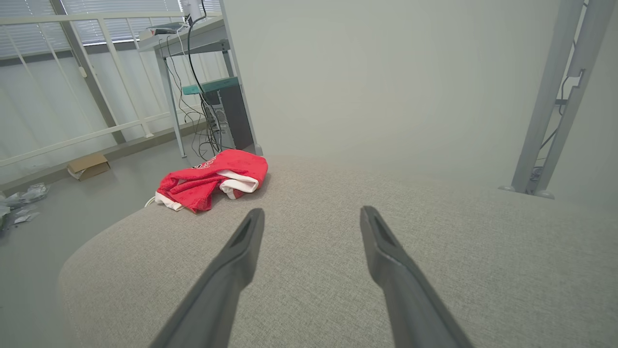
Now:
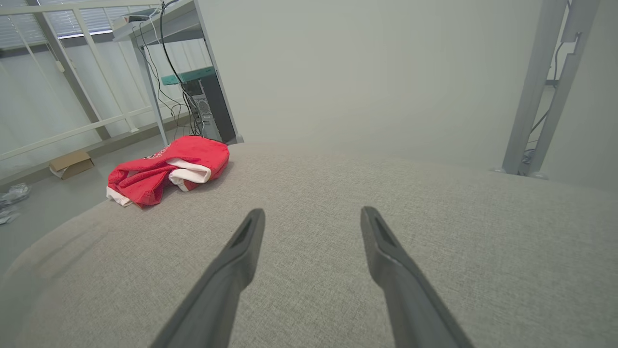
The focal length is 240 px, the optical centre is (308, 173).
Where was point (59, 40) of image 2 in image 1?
[83, 47]
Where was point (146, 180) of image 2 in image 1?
[197, 188]
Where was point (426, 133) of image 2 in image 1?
[440, 151]
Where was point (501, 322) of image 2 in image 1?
[522, 310]
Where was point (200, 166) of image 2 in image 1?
[248, 178]
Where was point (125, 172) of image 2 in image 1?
[176, 180]
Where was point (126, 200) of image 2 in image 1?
[178, 205]
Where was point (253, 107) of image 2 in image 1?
[272, 119]
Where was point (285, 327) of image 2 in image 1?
[352, 312]
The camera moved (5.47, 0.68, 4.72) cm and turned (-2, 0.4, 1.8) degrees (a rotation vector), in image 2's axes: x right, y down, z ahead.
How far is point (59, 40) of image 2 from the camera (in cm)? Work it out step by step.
Same point in image 1: (83, 47)
Lens distortion: too large to triangulate
Estimated depth ≈ 147.3 cm
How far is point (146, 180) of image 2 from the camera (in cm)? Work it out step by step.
Same point in image 1: (197, 188)
Lens distortion: small
With the camera's turn undone = (197, 188) rotated by (2, -0.4, -1.8) degrees = (196, 183)
Disparity in x = 196 - 146 = 50 px
Pixels from centre = 196 - 308 = -112 px
Depth = (focal length * move right - pixels from centre * move ahead) / disparity = (240 * 5.47 - (-112) * 4.72) / 50 = (1312.8 - (-528.64)) / 50 = 1841.44 / 50 = 36.8 cm
